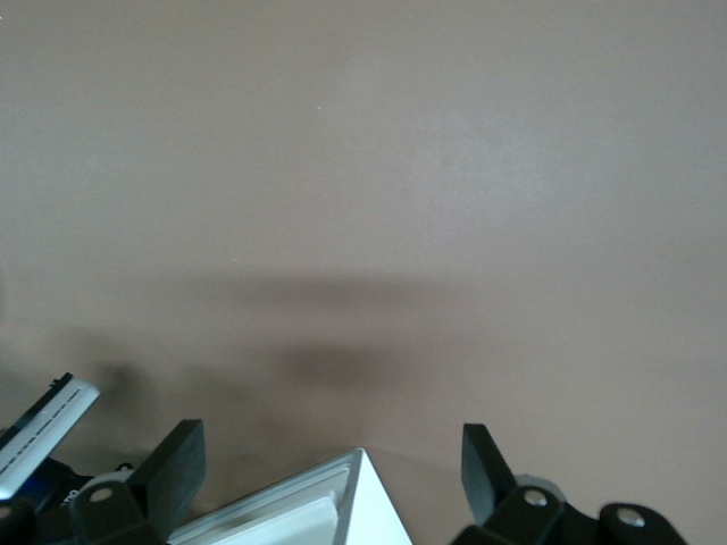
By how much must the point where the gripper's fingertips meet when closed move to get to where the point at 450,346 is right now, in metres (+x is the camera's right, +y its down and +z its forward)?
(0.092, 0.010, 0.259)

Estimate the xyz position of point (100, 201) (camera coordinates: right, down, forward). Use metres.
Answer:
(-0.267, -0.073, 0.437)

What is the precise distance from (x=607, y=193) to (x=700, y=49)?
0.454 ft

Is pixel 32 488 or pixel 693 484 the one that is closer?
pixel 32 488

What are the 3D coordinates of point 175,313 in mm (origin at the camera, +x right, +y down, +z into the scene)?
(-194, 40, 444)

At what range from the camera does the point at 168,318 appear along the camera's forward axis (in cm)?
44.6

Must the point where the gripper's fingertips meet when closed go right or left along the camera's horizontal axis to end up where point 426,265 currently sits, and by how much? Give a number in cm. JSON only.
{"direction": "right", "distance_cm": 6.7}

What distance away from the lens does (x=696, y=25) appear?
14.55 inches

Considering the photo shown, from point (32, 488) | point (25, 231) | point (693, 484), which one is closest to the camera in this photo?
point (32, 488)

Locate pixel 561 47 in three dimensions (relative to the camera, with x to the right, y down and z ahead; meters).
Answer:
(0.171, -0.199, 0.381)

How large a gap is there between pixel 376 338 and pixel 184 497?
0.302 meters

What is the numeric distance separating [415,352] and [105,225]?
0.335 meters

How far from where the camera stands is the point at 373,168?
409 millimetres

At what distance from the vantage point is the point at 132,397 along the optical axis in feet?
1.508

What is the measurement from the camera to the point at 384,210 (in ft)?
1.354

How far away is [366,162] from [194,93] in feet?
0.581

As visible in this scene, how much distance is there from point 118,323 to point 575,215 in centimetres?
46.1

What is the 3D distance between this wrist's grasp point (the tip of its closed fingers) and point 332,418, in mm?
292

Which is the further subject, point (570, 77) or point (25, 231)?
point (25, 231)

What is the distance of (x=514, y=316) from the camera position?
41.3cm

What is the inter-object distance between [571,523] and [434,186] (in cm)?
33.5

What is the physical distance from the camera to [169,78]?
41.6cm

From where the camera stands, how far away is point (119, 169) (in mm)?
431

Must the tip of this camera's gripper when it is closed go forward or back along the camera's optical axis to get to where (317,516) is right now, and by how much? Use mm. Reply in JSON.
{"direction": "forward", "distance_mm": 196}

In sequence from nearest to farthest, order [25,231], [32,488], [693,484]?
[32,488]
[693,484]
[25,231]

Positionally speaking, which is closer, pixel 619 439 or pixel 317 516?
pixel 317 516

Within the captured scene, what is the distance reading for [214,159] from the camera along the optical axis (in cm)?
42.1
